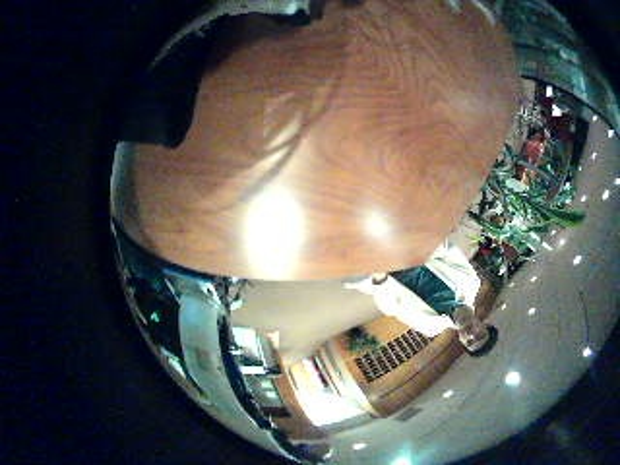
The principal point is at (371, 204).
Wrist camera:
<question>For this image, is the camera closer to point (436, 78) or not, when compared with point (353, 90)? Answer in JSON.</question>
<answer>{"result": false}</answer>
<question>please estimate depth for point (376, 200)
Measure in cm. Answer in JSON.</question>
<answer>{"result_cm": 15.9}</answer>
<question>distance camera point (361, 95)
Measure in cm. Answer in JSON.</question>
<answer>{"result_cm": 9.4}</answer>
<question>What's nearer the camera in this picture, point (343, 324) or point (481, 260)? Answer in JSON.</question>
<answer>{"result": "point (343, 324)"}</answer>
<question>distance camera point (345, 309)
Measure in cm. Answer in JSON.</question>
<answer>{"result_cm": 228.0}</answer>
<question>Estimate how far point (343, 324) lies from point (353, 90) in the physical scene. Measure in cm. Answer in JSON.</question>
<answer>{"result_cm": 403.0}</answer>
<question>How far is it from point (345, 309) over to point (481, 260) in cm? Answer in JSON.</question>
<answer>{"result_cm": 631.8}</answer>
